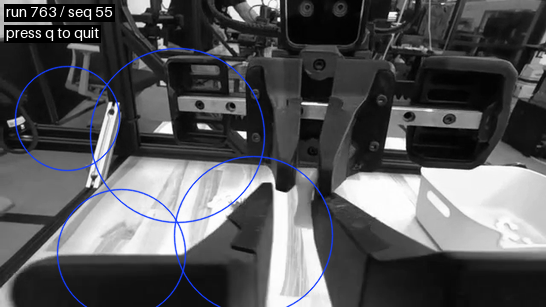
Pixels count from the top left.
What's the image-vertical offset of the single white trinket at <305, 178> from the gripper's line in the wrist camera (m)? 0.010 meters up
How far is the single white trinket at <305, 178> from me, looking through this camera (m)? 0.102 meters
